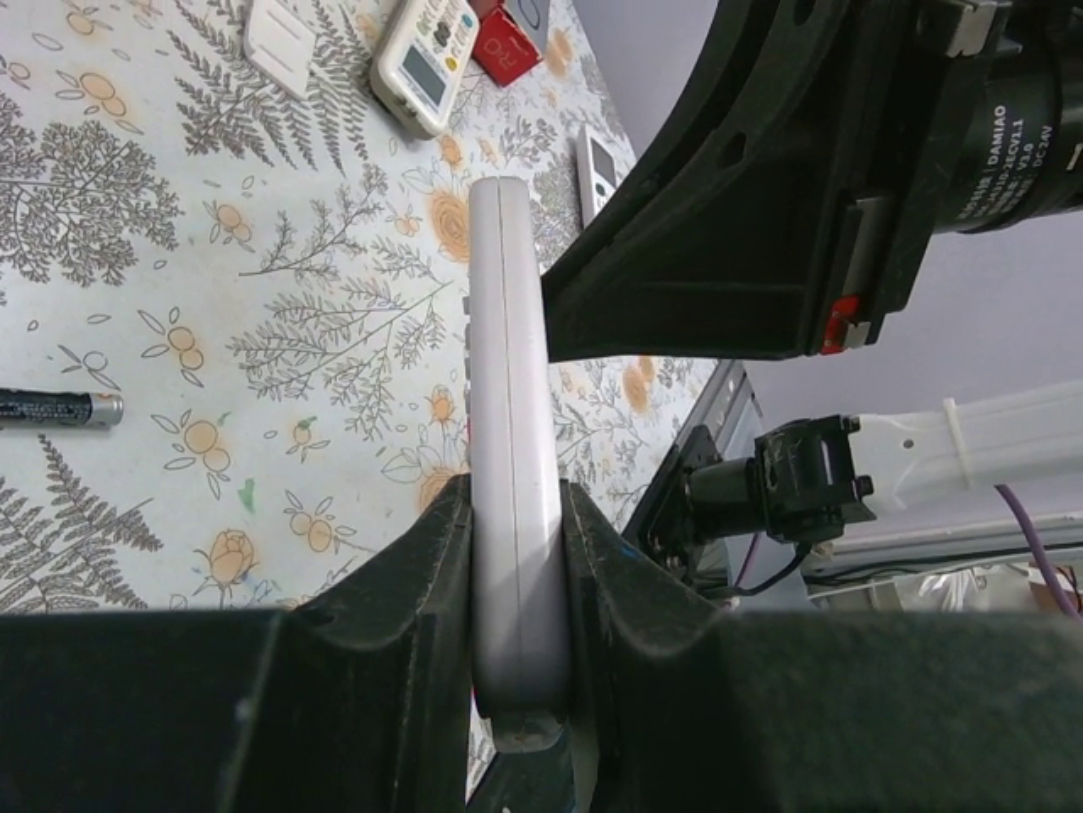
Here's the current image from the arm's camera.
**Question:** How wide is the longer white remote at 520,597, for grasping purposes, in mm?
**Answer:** 16

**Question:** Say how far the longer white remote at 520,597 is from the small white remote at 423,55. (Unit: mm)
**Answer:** 360

